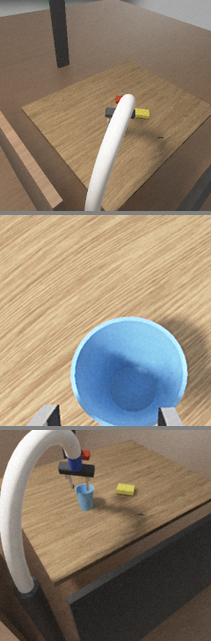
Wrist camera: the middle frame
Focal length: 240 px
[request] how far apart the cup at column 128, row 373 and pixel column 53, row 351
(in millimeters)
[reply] 104
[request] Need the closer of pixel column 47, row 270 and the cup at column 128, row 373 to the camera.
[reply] cup at column 128, row 373
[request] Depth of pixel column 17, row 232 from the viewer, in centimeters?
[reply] 41.1
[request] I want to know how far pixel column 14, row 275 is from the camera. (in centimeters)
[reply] 36.8
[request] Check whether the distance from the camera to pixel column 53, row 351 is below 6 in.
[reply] no
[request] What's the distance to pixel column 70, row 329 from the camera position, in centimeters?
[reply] 31.3
